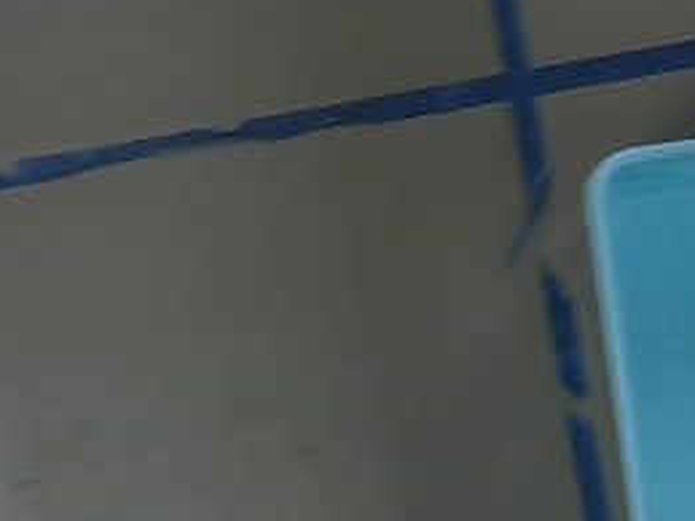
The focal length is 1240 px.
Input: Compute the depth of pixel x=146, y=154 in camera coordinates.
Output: Around 48.4 centimetres
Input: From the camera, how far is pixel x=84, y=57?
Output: Around 48.5 centimetres
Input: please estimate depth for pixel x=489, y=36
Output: Around 46.7 centimetres
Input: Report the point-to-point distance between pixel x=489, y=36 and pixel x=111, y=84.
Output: Around 14.3 centimetres
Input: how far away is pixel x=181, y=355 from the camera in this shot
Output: Around 48.5 centimetres
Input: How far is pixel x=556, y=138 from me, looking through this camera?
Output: Around 46.4 centimetres
